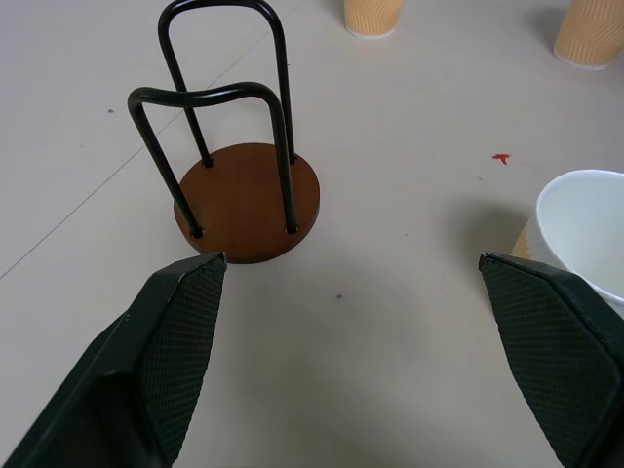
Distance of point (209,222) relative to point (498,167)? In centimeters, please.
21.7 cm

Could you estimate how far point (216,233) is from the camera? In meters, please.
0.260 m

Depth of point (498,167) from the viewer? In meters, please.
0.287 m

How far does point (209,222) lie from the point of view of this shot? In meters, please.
0.265 m

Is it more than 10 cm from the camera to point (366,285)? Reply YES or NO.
YES

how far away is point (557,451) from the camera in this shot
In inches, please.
2.8 in

